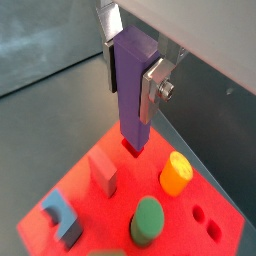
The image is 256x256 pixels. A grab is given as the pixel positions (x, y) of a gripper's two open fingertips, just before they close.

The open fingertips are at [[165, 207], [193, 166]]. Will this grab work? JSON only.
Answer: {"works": true}

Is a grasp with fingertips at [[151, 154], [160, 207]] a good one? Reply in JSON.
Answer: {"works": false, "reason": "slips"}

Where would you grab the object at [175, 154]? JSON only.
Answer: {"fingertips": [[154, 156], [195, 200]]}

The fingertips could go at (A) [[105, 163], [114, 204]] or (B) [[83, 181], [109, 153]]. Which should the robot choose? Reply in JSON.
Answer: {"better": "B", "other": "finger_hits_object"}

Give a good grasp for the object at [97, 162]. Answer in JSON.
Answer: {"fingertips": [[86, 153], [124, 194]]}

